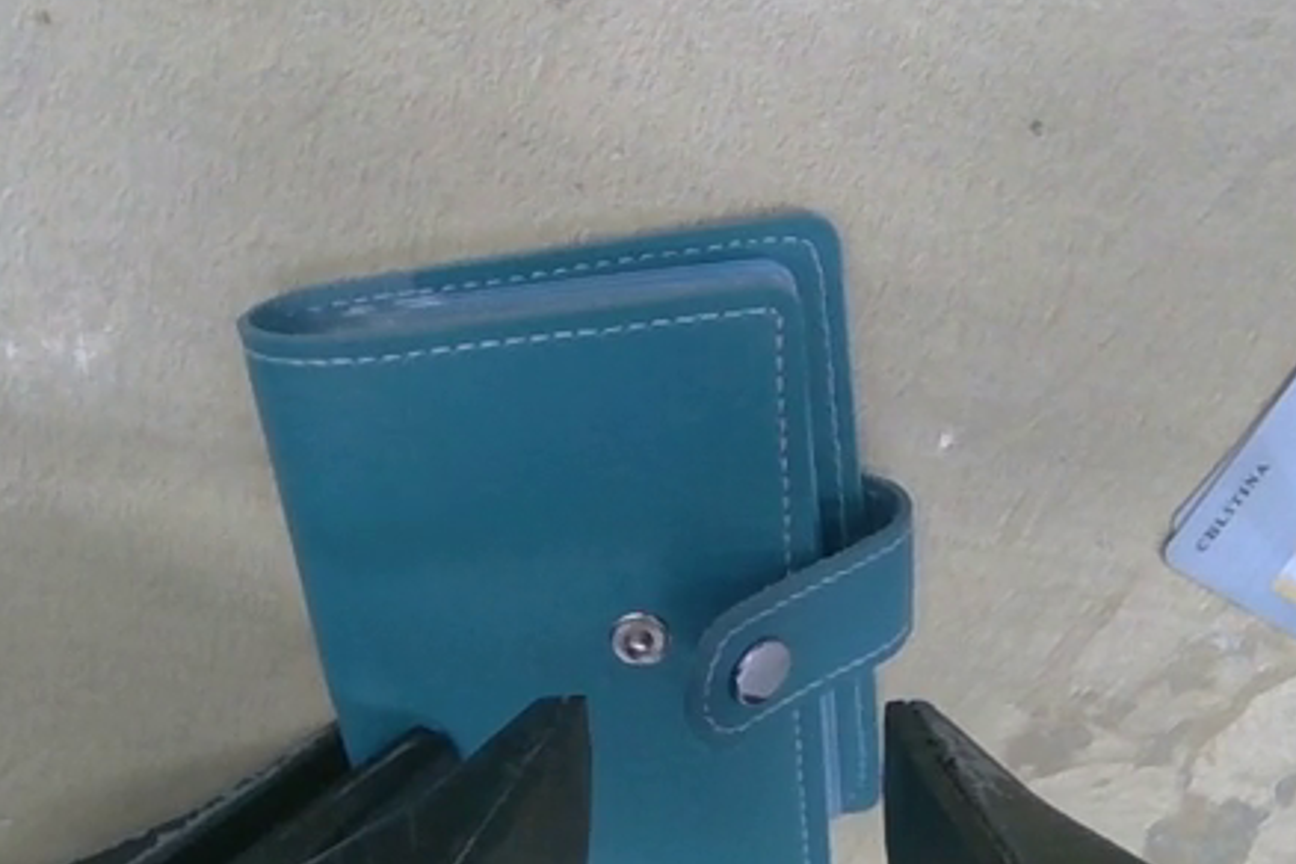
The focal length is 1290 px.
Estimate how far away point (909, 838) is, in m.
0.12
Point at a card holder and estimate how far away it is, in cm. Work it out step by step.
Pixel: (596, 525)
Edges: (313, 631), (909, 535)
Size in the image = √((909 − 313)² + (631 − 535)²) = 604 px
Actual size ≈ 8.6 cm
Depth = focal length × actual size ÷ size in the image = 1290 × 8.6 ÷ 604 = 18.4 cm
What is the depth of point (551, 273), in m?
0.18
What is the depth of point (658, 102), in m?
0.17
